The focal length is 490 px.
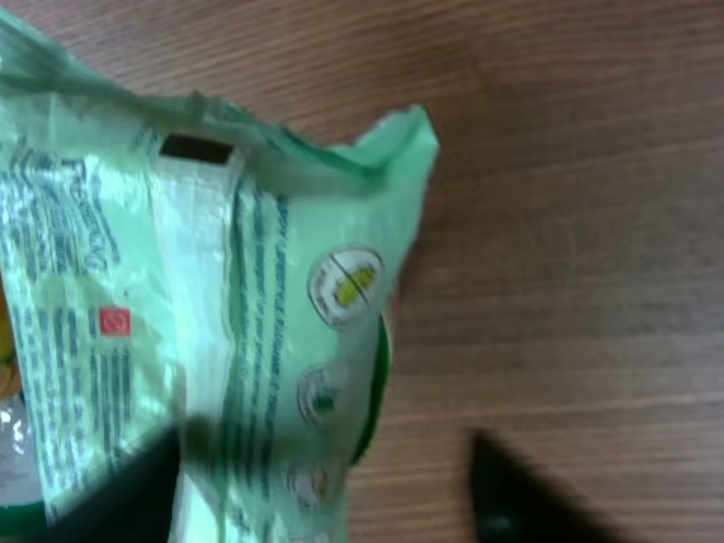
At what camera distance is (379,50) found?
6.47 inches

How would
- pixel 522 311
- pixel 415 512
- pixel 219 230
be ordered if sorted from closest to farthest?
1. pixel 219 230
2. pixel 522 311
3. pixel 415 512

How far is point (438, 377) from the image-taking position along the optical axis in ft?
0.663

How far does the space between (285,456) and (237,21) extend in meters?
0.148

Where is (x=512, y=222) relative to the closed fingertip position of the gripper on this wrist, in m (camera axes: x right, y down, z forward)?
(0.061, -0.052, 0.083)

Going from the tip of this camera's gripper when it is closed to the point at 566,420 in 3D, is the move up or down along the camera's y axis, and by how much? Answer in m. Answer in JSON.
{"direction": "down", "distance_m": 0.025}

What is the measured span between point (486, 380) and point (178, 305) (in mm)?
153

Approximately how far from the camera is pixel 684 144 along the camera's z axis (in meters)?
0.164

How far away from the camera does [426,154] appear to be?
0.073m

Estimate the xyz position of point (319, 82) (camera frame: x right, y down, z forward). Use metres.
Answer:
(-0.015, -0.066, 0.170)

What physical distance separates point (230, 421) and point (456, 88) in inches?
5.21

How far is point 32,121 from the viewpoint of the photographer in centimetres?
7.0

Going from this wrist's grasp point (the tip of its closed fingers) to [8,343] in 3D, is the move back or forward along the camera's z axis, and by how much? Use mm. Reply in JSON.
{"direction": "forward", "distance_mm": 53}

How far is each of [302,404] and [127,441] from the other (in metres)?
0.036

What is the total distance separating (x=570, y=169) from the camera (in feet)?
0.558

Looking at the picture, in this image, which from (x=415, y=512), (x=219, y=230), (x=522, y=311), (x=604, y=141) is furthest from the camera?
(x=415, y=512)

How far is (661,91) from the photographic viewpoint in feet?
0.522

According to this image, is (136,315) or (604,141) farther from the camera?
(604,141)

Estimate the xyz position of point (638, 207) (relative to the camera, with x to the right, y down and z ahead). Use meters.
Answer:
(0.093, -0.022, 0.171)

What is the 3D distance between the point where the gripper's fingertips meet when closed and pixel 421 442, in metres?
0.130

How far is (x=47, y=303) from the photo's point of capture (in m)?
0.079

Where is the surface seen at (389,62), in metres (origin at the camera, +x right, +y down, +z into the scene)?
(0.009, -0.070, 0.165)

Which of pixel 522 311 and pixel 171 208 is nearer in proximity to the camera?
pixel 171 208

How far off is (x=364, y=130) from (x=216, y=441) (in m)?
0.123

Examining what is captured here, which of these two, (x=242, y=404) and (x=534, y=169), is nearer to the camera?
(x=242, y=404)

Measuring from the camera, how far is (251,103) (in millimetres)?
174

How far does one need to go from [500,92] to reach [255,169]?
4.81 inches
